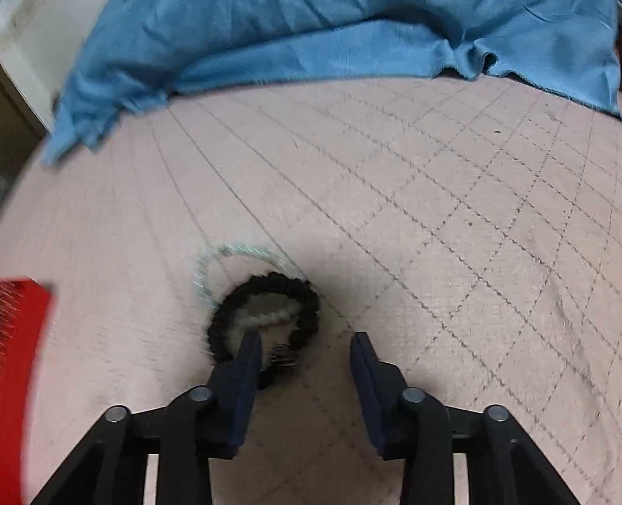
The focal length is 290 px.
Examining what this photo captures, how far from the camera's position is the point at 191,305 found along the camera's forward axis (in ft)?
0.516

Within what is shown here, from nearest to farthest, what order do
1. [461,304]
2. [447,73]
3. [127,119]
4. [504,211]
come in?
[461,304] → [504,211] → [447,73] → [127,119]

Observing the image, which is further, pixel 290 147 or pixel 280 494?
pixel 290 147

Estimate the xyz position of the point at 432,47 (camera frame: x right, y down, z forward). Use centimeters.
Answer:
(14.7, -24.8, 26.1)

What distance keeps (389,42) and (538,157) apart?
0.219 meters

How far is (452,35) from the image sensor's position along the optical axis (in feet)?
0.836

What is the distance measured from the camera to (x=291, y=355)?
12.9 cm

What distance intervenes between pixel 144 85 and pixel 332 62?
31.0cm

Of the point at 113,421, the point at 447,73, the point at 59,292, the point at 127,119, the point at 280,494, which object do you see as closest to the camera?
the point at 113,421

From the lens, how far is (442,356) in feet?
0.382

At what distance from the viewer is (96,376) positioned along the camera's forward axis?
0.141m

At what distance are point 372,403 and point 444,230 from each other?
10.7cm

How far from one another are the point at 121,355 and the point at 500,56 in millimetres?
470

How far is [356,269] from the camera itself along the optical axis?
0.149m

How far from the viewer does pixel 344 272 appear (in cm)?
15.0

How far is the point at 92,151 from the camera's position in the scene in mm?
340

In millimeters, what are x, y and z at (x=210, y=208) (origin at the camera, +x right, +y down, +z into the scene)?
(-72, -32, 197)

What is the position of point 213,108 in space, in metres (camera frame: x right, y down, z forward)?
(-0.111, -0.167, 0.292)

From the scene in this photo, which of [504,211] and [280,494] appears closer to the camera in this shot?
[280,494]

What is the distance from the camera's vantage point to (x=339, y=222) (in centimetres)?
16.7

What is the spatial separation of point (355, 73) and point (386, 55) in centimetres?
5.3

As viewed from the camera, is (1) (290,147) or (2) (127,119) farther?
(2) (127,119)

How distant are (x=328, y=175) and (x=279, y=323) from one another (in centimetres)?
10.2
